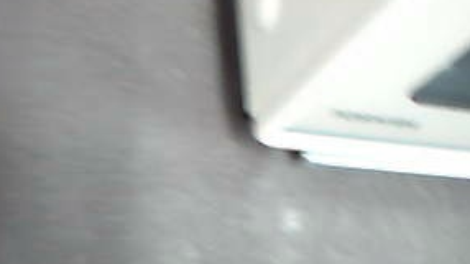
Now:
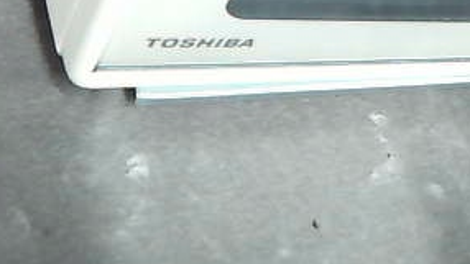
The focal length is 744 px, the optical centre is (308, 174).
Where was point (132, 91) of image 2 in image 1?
[297, 153]
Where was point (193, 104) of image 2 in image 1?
[342, 171]
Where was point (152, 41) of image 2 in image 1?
[337, 113]
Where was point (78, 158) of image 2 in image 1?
[242, 206]
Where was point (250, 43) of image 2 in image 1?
[413, 125]
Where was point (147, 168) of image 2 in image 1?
[298, 223]
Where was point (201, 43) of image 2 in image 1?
[375, 120]
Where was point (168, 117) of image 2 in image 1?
[321, 180]
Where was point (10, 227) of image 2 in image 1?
[181, 259]
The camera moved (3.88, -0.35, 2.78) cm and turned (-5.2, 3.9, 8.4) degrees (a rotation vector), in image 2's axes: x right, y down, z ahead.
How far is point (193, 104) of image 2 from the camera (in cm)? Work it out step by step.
Match in image 1: (342, 171)
Lens distortion: small
With the camera's turn undone = (342, 171) rotated by (5.2, -3.9, -8.4) degrees = (286, 102)
Disparity in x = 286 - 193 = 93 px
Pixels from centre = 286 - 308 = -22 px
Depth = (focal length * move right - pixels from centre * move ahead) / disparity = (744 * 3.88 - (-22) * 2.78) / 93 = (2886.72 - (-61.16)) / 93 = 2947.88 / 93 = 31.7 cm
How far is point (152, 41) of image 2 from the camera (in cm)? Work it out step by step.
Match in image 1: (337, 113)
Lens distortion: small
With the camera's turn undone = (337, 113) rotated by (5.2, -3.9, -8.4) degrees = (272, 45)
Disparity in x = 272 - 152 = 120 px
Pixels from centre = 272 - 308 = -36 px
Depth = (focal length * move right - pixels from centre * move ahead) / disparity = (744 * 3.88 - (-36) * 2.78) / 120 = (2886.72 - (-100.08)) / 120 = 2986.8 / 120 = 24.9 cm
